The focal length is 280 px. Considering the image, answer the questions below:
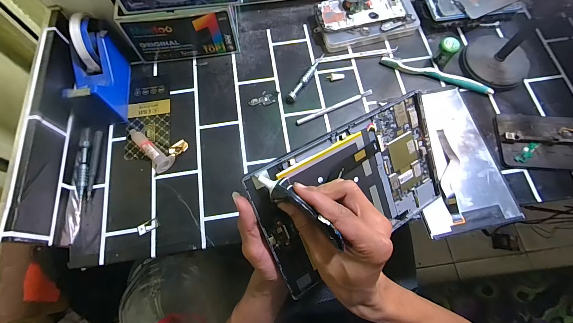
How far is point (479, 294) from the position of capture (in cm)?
110.5

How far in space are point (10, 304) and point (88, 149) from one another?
779mm

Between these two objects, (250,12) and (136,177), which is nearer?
(136,177)

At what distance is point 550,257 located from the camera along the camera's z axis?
1112 millimetres

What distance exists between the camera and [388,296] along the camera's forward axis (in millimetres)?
289

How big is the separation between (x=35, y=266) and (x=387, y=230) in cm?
115.2

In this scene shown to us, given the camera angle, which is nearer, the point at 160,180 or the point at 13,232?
the point at 13,232

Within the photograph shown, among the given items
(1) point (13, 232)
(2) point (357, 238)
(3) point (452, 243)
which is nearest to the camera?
(2) point (357, 238)

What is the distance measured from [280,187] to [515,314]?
4.371ft

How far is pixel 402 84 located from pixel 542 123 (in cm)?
22.5

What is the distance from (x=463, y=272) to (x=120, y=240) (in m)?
1.243

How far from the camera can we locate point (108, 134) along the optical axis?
46.0 centimetres

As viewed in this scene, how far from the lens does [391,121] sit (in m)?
0.327

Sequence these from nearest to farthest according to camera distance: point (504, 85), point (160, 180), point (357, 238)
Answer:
point (357, 238), point (160, 180), point (504, 85)

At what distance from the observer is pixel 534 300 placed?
1081 millimetres

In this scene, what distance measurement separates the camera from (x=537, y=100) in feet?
1.561

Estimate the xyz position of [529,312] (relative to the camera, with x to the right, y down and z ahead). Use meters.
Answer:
(0.919, 0.572, 1.067)

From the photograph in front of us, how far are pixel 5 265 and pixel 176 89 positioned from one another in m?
0.850

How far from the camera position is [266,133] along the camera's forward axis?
45.8cm

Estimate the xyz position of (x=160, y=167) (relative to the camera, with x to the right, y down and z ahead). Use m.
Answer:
(-0.190, 0.009, 0.426)

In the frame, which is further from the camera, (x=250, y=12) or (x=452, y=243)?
(x=452, y=243)

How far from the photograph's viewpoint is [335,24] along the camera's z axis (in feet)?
1.635

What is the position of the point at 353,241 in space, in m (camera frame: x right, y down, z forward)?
(0.053, 0.064, 0.227)
